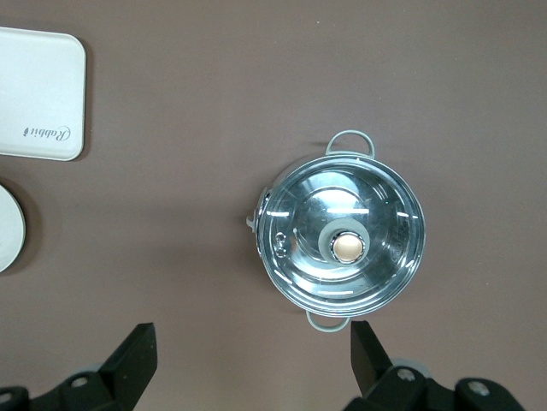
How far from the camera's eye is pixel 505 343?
63.6 cm

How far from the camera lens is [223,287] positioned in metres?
0.636

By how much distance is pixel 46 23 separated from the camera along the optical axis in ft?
1.902

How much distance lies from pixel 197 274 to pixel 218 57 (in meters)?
0.398

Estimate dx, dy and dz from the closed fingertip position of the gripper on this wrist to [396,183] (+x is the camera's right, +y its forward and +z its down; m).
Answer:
(0.185, 0.313, -0.093)

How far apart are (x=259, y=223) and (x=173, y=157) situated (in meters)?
0.226

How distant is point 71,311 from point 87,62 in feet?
1.558

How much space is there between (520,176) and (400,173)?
21.7 cm

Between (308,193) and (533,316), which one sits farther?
(533,316)

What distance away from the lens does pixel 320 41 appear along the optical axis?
0.574 meters

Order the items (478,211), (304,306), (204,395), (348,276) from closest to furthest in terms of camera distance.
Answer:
(304,306) → (348,276) → (478,211) → (204,395)

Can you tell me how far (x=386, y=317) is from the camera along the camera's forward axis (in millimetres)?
635

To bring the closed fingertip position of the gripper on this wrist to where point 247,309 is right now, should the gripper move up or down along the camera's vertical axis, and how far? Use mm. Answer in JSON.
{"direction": "down", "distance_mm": 139}

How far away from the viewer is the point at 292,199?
54.0cm

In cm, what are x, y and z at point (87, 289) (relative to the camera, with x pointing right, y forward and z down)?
(-36.8, 64.3, 16.2)

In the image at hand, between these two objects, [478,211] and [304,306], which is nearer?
[304,306]

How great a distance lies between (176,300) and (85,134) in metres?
0.352

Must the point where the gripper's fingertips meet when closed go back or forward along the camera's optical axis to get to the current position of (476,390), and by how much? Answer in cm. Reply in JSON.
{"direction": "back", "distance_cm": 7.1}

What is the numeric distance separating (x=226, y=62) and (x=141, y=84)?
159mm

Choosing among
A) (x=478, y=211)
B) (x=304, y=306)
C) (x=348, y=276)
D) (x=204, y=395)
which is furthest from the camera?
(x=204, y=395)

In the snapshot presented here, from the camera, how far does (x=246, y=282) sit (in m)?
0.634

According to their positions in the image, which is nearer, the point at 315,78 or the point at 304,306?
the point at 304,306

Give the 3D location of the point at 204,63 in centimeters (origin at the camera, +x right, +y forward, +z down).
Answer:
(-12.6, 58.3, -25.3)

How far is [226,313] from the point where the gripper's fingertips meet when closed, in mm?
508

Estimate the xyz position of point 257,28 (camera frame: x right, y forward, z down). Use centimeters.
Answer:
(-3.1, 57.4, -31.0)

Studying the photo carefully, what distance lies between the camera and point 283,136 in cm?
59.7

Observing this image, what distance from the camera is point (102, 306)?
64.7cm
